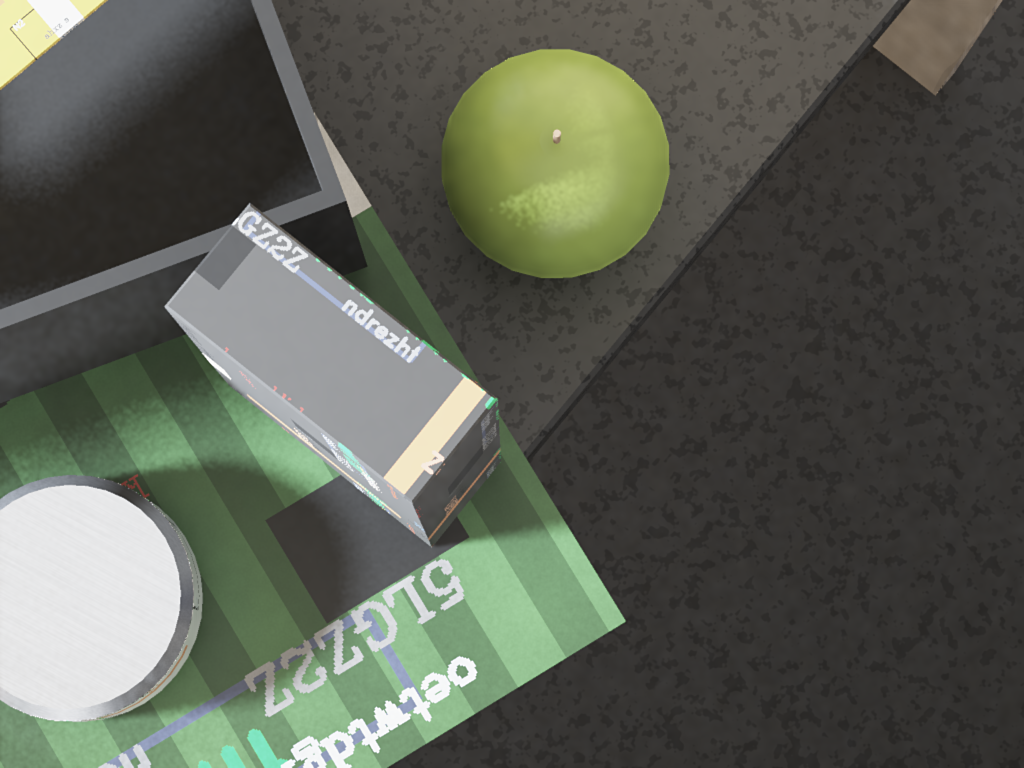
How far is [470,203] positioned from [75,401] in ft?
0.55

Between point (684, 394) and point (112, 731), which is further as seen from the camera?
point (684, 394)

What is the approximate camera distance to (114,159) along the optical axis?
0.96m

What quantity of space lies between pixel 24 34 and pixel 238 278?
14.8 cm

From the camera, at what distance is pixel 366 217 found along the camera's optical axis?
961 millimetres

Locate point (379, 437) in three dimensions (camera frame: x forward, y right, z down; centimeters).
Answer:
(77.0, -3.9, 1.6)

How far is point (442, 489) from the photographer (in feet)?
2.69

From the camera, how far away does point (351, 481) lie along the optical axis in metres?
0.93

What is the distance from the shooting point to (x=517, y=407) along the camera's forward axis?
95.2 cm

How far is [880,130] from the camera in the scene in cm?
166.7

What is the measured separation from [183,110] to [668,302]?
72.4cm

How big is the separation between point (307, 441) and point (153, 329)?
7.3 cm

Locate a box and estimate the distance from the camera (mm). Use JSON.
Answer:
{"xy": [341, 374], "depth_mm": 772}

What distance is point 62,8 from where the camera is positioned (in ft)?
2.86

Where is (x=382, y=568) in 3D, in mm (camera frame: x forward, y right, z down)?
(944, -46, 66)

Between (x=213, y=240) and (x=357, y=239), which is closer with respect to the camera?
(x=213, y=240)

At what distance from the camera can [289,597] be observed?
943 mm

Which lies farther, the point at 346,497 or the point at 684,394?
the point at 684,394
